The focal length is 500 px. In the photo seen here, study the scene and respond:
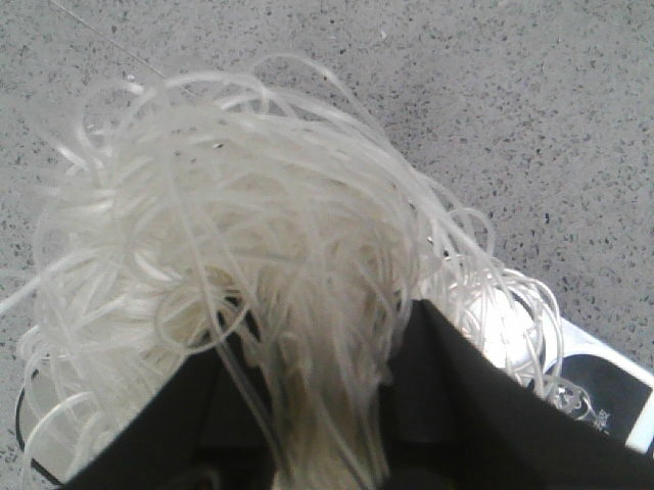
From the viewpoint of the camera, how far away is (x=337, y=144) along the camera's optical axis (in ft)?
0.381

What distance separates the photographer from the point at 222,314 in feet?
0.324

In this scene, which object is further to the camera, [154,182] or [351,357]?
[154,182]

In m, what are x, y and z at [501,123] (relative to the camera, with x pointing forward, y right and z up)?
(0.230, 0.079, 0.046)

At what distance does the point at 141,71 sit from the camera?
0.248m

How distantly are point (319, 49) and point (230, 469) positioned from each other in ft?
0.695

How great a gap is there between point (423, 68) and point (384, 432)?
7.63 inches

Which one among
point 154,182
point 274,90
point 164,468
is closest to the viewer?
point 164,468

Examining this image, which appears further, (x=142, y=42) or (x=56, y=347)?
(x=142, y=42)

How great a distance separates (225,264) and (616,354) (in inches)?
6.01

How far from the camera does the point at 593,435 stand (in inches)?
2.64

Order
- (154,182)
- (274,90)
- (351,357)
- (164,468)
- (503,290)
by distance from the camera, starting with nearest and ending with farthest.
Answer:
(164,468), (351,357), (154,182), (503,290), (274,90)

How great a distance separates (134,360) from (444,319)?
0.074 metres

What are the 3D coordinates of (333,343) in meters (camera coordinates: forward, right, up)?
(0.092, 0.001, -0.022)

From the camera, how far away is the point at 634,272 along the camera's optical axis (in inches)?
8.24

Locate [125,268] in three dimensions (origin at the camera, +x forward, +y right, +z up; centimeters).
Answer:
(11.9, -4.8, -1.1)

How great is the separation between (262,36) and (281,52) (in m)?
0.014

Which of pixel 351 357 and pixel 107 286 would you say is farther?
pixel 107 286

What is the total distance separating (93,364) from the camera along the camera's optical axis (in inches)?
5.06

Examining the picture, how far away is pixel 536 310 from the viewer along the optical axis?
0.592ft

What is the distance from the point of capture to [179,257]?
108 millimetres

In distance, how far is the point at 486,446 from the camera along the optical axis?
6.9cm

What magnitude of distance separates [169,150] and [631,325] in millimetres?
190
